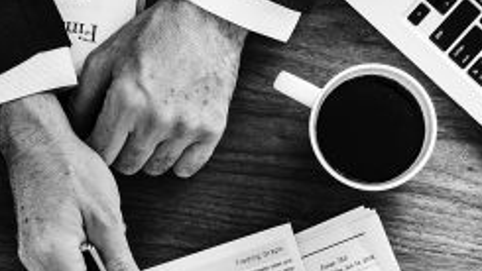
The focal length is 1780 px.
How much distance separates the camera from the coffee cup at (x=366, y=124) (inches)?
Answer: 48.7 inches
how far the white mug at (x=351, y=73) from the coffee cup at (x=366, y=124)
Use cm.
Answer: 3.8 centimeters
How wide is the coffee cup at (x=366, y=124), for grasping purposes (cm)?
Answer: 8.8 centimeters
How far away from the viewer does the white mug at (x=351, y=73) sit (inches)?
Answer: 48.3 inches
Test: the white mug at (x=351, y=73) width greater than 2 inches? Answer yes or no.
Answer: yes
